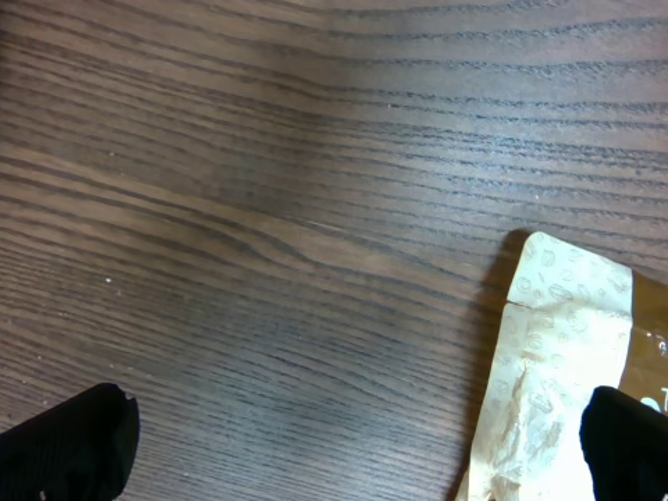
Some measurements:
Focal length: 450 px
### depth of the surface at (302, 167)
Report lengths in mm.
171 mm.

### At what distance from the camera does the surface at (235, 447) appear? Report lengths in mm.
195 mm.

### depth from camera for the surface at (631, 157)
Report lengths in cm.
16.2 cm.

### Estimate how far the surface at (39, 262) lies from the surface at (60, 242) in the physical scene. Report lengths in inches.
0.5 in.

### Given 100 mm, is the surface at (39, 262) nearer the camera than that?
No.

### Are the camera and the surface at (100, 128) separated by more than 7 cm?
Yes.

